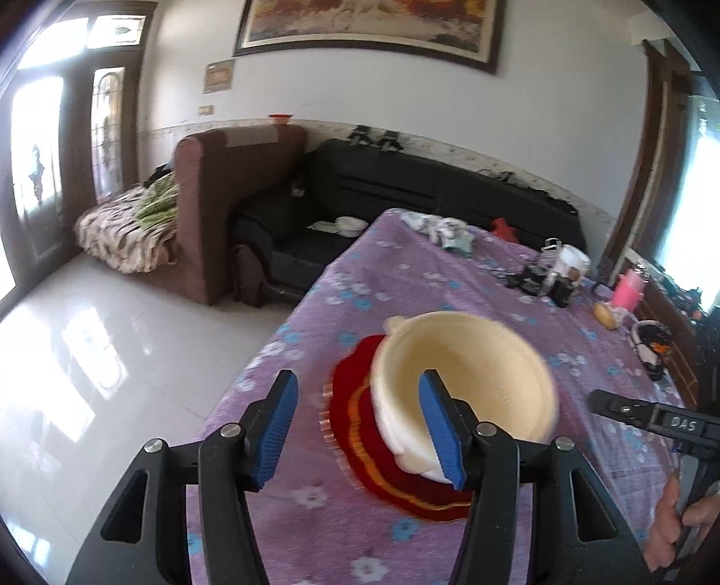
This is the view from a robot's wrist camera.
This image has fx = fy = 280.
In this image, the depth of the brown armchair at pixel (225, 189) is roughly 112 cm.
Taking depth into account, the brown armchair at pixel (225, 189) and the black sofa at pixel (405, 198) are 98 cm apart.
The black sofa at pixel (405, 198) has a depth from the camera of 151 cm.
